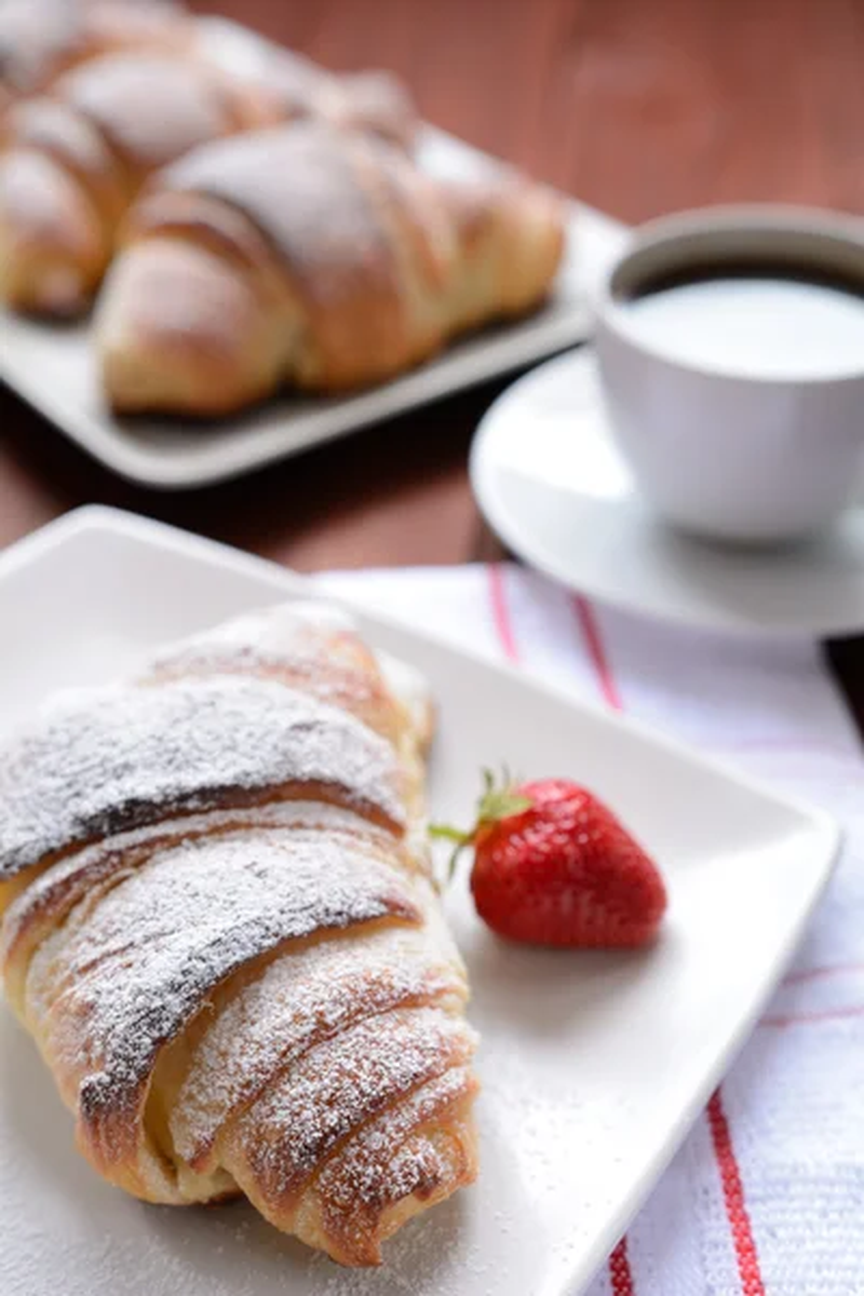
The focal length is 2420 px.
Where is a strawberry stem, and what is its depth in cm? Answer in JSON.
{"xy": [487, 815], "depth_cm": 45.2}
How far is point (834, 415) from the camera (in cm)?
53.4
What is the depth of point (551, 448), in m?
0.61
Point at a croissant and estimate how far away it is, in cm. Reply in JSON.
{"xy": [309, 271], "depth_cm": 61.8}
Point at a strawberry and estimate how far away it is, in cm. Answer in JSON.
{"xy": [560, 869], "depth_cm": 44.1}
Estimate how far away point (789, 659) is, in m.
0.54
